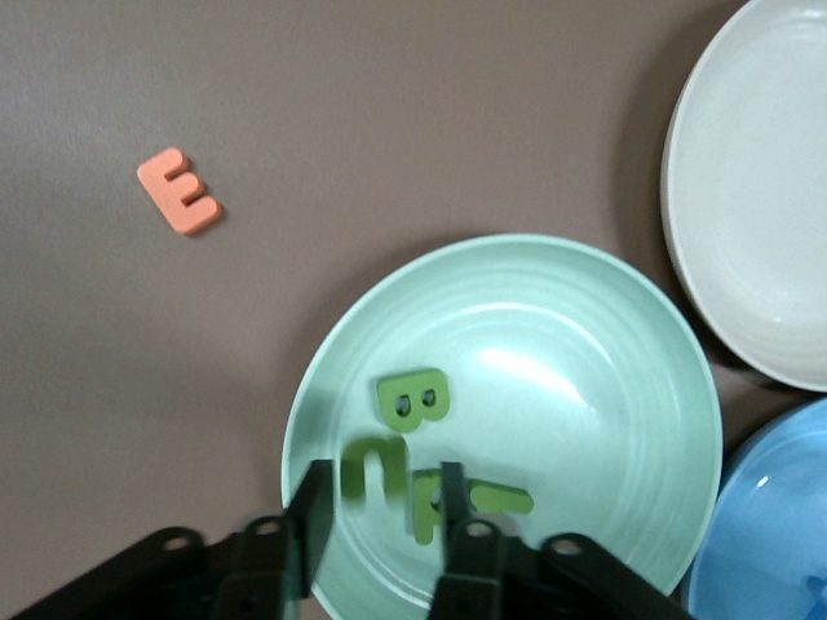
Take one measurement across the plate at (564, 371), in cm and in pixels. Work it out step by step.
Physical size: about 19.3 cm
Edges: (285, 445), (716, 398)
Apparent size = sqrt((716 - 285)^2 + (445 - 398)^2) = 434 px
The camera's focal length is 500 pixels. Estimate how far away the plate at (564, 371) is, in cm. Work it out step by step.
Depth = focal length * physical size / apparent size = 500 * 19.3 / 434 = 22.2 cm
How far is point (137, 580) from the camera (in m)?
0.096
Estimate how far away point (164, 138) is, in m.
0.208
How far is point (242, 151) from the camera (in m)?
0.214
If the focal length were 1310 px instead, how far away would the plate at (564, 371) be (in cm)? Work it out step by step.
Depth = focal length * physical size / apparent size = 1310 * 19.3 / 434 = 58.3 cm
